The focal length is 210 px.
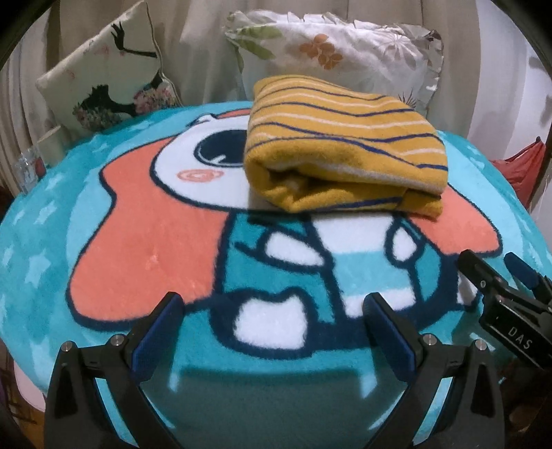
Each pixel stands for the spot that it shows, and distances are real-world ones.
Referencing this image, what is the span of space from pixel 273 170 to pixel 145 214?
117 millimetres

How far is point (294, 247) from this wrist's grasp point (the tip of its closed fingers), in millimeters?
29

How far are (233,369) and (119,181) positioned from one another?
23.4 centimetres

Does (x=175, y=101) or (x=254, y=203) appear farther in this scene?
(x=175, y=101)

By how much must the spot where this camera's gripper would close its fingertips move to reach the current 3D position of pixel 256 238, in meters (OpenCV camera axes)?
(-0.011, -0.029, 0.013)

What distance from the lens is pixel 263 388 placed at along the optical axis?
8.2 cm

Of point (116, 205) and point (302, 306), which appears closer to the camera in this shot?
point (302, 306)

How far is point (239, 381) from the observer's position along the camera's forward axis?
8.4 centimetres

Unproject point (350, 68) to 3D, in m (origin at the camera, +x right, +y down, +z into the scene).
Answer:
(0.150, -0.317, 0.305)

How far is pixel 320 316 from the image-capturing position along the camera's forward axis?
0.108 metres

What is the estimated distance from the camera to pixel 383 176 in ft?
0.444

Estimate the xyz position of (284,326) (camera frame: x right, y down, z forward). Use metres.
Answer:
(0.006, 0.051, 0.104)

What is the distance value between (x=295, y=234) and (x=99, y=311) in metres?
0.149

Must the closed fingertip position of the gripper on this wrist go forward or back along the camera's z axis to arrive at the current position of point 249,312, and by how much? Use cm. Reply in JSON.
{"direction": "back", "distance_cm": 2.1}

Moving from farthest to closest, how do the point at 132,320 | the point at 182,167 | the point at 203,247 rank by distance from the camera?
the point at 182,167 > the point at 203,247 > the point at 132,320

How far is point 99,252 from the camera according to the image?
0.426 feet

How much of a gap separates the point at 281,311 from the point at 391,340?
6.0 cm

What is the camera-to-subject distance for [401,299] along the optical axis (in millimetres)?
112

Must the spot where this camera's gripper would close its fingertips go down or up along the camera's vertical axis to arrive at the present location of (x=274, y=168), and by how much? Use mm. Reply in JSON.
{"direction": "up", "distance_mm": 73}

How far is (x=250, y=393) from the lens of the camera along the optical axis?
80 mm

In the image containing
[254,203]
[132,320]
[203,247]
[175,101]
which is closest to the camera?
[132,320]

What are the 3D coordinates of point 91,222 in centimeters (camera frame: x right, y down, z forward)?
(-18.0, -0.8, 15.3)

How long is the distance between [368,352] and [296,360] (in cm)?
4.0

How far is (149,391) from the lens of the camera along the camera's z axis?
7.4cm

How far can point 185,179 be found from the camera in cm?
19.1

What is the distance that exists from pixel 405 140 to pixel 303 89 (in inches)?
4.65

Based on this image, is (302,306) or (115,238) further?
(115,238)
